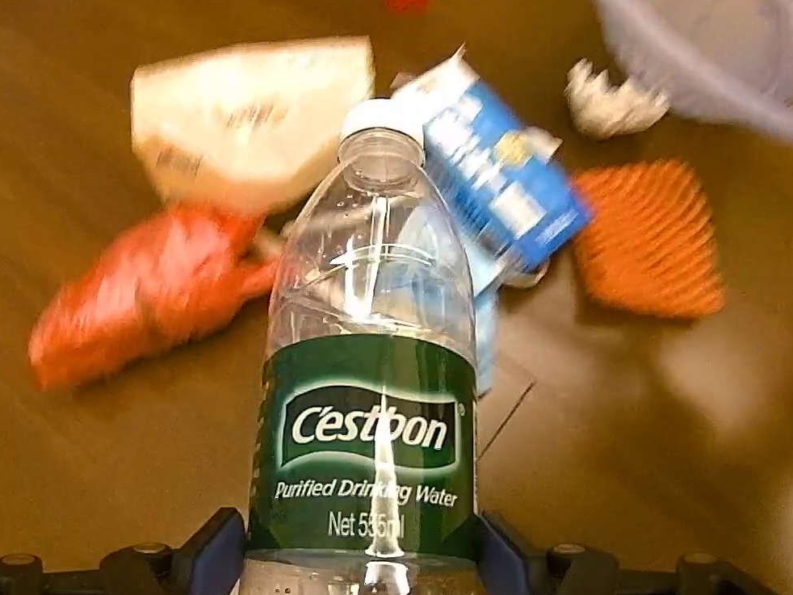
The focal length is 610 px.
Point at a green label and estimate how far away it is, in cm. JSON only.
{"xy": [366, 436], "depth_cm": 12.4}
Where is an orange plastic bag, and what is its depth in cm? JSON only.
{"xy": [173, 279], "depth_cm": 27.8}
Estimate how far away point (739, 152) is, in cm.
35.7
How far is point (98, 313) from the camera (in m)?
0.271
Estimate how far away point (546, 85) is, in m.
0.370
